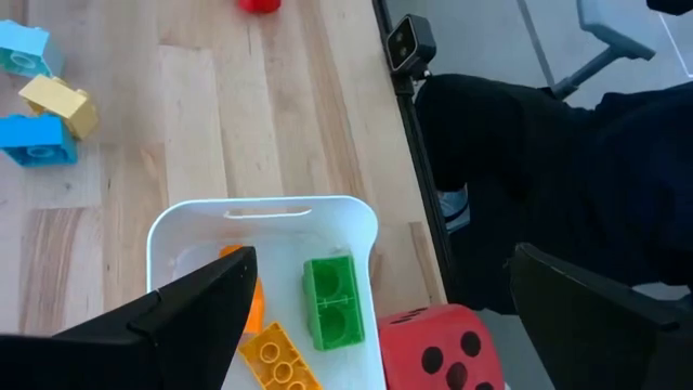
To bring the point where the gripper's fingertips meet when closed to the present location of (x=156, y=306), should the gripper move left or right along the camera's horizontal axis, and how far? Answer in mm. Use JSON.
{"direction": "left", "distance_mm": 48}

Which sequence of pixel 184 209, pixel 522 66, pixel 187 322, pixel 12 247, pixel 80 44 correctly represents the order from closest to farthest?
pixel 187 322 < pixel 184 209 < pixel 12 247 < pixel 80 44 < pixel 522 66

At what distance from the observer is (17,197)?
23.1 cm

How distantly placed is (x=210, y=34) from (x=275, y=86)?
0.07 meters

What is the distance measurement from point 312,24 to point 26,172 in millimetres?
280

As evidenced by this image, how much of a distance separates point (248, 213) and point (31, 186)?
5.67 inches

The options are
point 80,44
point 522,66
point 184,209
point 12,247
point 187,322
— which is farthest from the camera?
point 522,66

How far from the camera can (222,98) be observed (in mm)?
307

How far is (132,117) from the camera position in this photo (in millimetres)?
274

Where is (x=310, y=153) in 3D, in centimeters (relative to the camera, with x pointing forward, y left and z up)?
(32.5, 3.6, 4.1)

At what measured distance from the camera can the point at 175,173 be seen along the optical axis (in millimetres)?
274

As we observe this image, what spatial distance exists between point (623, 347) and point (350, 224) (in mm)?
198

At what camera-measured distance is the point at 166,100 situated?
0.29m

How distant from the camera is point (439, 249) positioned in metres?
0.35

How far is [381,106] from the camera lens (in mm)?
373

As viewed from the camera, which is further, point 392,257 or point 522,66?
point 522,66

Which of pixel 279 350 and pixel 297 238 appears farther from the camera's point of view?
pixel 297 238

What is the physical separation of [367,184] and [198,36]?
206 millimetres

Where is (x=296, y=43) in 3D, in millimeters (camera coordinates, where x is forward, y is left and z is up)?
(355, 54, 156)

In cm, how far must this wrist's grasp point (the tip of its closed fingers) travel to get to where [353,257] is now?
15.6

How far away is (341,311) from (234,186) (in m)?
0.13

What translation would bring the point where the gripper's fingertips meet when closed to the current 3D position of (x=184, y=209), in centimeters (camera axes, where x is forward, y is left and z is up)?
(8.8, 10.3, 1.2)

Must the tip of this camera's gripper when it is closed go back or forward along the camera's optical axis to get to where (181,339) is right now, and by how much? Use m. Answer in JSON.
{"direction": "back", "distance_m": 0.042}

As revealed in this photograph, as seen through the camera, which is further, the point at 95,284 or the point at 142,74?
the point at 142,74

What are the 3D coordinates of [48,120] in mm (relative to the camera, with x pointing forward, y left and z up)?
(223, 194, 50)

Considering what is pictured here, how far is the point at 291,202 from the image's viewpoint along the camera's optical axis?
0.738ft

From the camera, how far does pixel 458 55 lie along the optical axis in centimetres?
184.9
